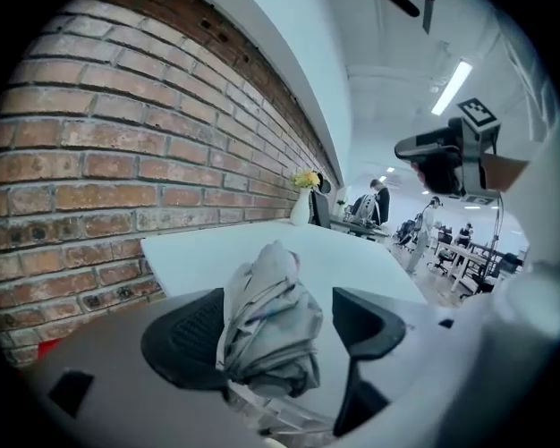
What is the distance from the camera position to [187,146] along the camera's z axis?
28.3cm

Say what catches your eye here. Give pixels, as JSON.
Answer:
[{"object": "umbrella", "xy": [268, 325]}]

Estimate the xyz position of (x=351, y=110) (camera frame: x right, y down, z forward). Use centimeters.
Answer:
(124.1, -199.5, 178.4)

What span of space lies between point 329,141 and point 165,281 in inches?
51.81

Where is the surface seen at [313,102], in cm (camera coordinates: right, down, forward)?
(18.1, -66.3, 57.6)

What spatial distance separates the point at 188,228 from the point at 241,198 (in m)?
0.226

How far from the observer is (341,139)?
135.7 centimetres

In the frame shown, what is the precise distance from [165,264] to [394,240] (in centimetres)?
728.3

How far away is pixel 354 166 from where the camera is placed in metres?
2.885

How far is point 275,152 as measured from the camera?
0.624m

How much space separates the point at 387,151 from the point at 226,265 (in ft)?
13.037

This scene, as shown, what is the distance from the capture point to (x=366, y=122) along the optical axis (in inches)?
102.57

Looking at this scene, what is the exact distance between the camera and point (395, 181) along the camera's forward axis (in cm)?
366.4

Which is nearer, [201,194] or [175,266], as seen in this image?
[175,266]

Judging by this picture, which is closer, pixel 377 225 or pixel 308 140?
pixel 308 140

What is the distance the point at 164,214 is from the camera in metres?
0.280

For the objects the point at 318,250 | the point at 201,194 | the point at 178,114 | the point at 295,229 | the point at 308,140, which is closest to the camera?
the point at 178,114

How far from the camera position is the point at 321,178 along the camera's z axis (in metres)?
0.954
